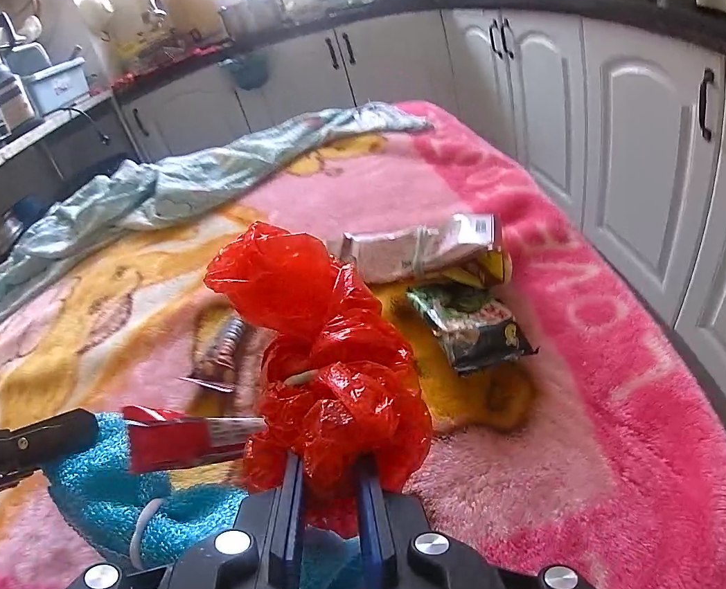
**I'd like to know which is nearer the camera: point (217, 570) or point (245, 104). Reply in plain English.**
Closer: point (217, 570)

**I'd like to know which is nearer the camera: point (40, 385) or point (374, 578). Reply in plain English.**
Closer: point (374, 578)

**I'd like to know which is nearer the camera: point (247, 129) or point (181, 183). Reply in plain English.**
Closer: point (181, 183)

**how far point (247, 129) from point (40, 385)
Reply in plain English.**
They're about 141.5cm apart.

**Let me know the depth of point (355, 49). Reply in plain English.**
That's 141.7cm.

